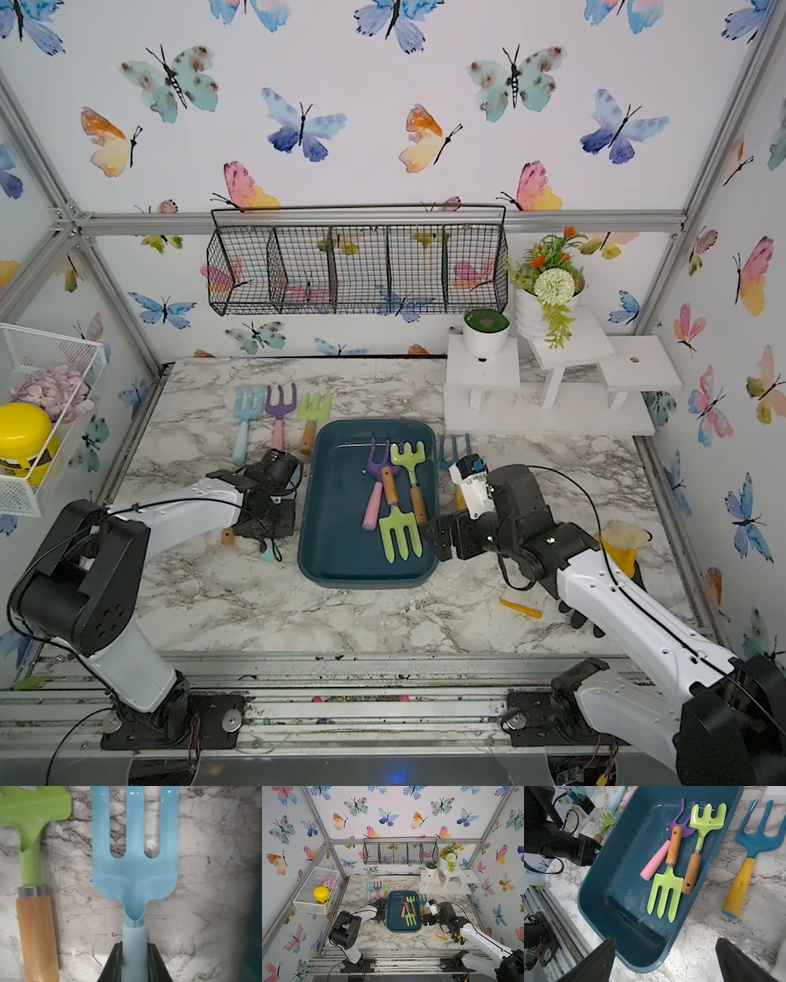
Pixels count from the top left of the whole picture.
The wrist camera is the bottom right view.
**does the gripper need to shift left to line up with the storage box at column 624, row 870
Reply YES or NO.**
YES

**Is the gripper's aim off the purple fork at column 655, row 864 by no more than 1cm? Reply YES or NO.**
NO

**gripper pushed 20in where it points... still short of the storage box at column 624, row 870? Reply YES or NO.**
NO

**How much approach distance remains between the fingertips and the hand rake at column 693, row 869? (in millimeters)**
134mm

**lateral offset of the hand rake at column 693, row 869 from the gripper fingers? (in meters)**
right: 0.055m

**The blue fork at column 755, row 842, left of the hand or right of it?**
right

